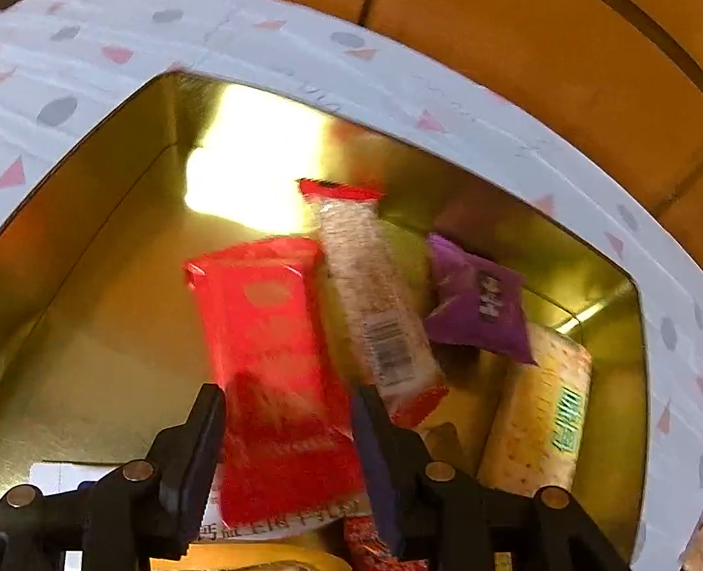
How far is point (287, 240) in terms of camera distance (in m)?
0.16

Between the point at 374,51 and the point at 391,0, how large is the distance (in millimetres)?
78

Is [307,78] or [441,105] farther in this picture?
[441,105]

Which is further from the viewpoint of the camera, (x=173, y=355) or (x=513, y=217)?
(x=513, y=217)

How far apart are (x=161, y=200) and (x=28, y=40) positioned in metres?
0.27

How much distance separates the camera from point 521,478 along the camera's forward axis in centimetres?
14.8

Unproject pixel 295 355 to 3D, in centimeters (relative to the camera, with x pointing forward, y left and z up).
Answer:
(13.8, 1.9, -2.5)

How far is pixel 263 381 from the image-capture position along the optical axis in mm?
130

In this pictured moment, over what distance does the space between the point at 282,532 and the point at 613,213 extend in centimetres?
35.9

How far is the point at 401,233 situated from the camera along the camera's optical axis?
21.1 centimetres

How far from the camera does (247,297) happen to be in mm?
143

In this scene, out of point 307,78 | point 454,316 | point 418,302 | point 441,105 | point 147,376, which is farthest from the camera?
point 441,105

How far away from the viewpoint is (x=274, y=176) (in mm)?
207

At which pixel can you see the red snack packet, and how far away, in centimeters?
(271, 342), 13.8 centimeters

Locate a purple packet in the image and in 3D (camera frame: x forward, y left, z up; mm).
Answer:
(479,303), at (169, -56, -8)

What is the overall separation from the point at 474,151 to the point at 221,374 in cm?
23.5

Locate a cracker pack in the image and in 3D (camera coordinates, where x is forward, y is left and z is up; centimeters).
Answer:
(544, 407), at (16.6, -9.2, -5.6)

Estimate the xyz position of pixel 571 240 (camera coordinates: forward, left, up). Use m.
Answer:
(0.182, -0.114, 0.022)

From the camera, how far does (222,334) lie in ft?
0.44

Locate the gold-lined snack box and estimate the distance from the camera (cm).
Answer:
(37, 329), 13.3 cm

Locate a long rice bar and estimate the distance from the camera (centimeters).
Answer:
[375, 303], 15.8 centimeters

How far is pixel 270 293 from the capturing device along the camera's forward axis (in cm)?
14.6
